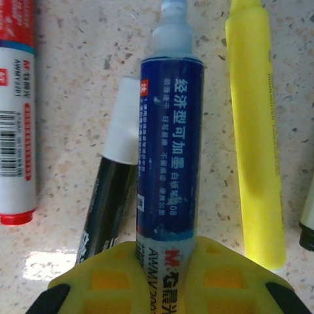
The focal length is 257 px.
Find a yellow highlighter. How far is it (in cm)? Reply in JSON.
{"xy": [254, 131], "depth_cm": 9.2}
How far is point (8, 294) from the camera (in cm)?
12.5
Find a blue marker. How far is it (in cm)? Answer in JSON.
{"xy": [167, 144], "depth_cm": 6.7}
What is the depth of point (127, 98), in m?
0.092
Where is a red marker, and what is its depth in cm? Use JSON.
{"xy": [13, 111], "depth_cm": 9.6}
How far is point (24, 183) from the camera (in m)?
0.103
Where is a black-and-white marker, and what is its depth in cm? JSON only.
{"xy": [113, 196], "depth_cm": 9.8}
